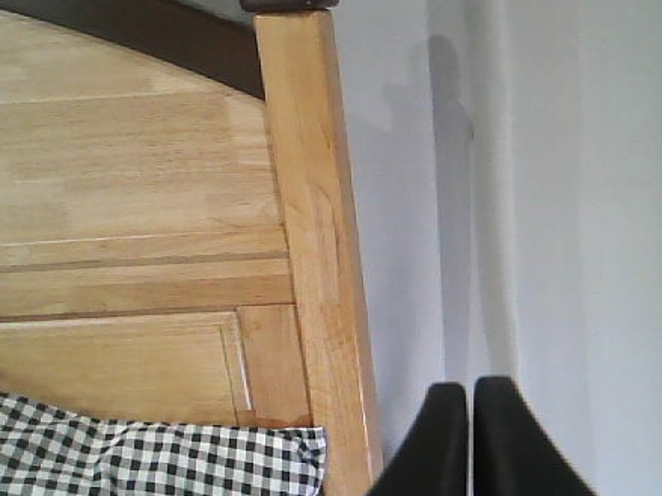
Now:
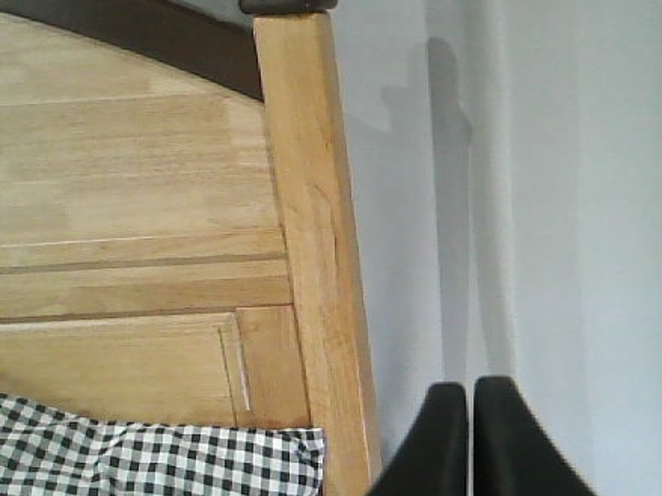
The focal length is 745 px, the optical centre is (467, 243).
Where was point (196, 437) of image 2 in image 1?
[198, 437]
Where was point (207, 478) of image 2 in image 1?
[208, 477]
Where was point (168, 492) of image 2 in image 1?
[169, 491]
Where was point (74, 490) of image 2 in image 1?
[75, 489]
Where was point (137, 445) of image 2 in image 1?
[139, 444]
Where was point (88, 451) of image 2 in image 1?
[89, 450]
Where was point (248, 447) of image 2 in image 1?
[249, 446]
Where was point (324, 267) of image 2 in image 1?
[326, 266]
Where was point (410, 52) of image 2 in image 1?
[412, 50]
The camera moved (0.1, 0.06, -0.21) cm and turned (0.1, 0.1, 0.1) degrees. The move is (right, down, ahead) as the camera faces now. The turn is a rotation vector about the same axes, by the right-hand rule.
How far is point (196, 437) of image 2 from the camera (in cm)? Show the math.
In image 1: (198, 437)
Lens distortion: small
Without the rotation = (198, 437) rotated by (-0.1, -0.1, -0.1) degrees = (197, 439)
Disparity in y = 439 − 437 = 2 px, too small to triangulate
Depth ≈ 80.5 cm
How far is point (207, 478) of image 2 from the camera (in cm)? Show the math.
In image 1: (208, 477)
Lens distortion: small
Without the rotation = (208, 477) rotated by (-0.1, -0.1, -0.1) degrees = (207, 479)
Disparity in y = 479 − 478 = 1 px, too small to triangulate
Depth ≈ 78.2 cm
